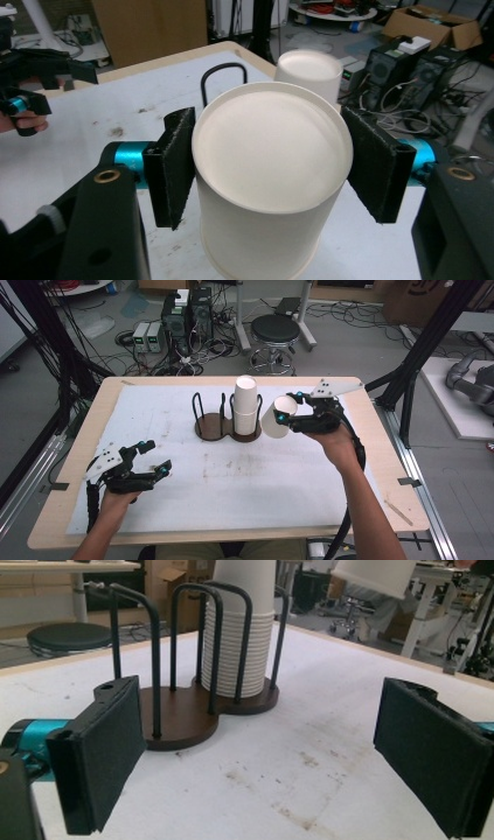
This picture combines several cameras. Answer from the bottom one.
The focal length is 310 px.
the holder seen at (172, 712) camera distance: 30.5 cm
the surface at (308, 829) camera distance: 21.6 cm
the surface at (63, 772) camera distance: 6.5 cm
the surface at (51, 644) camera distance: 102.2 cm
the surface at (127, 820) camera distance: 20.0 cm
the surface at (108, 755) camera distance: 7.6 cm
